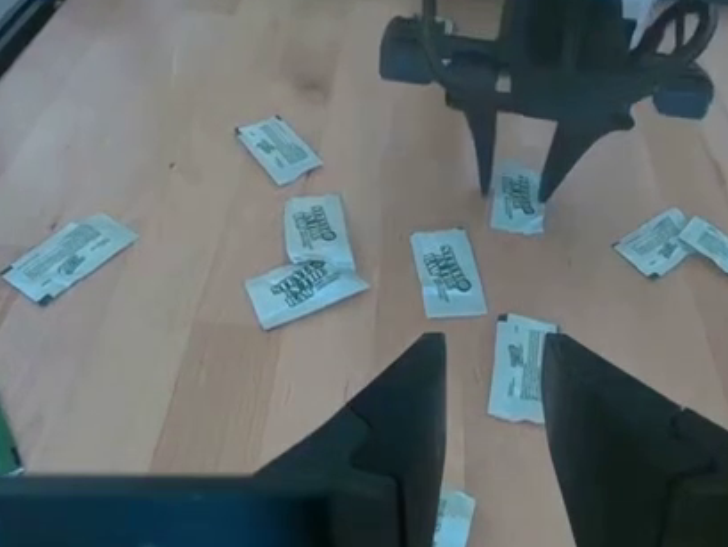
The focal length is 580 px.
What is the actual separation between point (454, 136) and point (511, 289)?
0.449 ft

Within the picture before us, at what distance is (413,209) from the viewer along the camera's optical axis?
367 mm

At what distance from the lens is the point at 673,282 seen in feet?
1.078

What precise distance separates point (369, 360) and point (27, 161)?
259mm

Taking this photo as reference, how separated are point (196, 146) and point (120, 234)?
83mm

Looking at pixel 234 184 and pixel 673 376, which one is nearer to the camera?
pixel 673 376

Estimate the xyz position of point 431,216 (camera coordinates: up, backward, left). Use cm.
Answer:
(3.6, -36.2, -4.3)

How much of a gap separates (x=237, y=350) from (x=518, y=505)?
15.7 cm

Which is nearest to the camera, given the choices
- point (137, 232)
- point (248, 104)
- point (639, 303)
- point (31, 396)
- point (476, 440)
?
point (476, 440)

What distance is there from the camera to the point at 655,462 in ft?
0.197

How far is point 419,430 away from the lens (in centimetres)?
6.8

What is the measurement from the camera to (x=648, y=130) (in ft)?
1.367

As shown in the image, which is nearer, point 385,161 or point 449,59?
point 449,59

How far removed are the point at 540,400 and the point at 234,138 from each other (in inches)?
10.41

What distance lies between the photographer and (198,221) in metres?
0.361

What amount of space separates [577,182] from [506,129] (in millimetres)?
68

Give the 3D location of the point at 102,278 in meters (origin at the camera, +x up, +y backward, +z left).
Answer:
(-0.003, -0.335, 0.141)

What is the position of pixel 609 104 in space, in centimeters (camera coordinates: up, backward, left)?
(8.0, -26.4, -11.6)

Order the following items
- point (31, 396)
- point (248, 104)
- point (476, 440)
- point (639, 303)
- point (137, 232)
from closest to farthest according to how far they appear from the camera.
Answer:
point (476, 440), point (31, 396), point (639, 303), point (137, 232), point (248, 104)

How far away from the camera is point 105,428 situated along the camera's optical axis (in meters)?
0.282

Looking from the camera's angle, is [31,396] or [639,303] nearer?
[31,396]

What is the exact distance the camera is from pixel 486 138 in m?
0.340

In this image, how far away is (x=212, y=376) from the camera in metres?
0.297
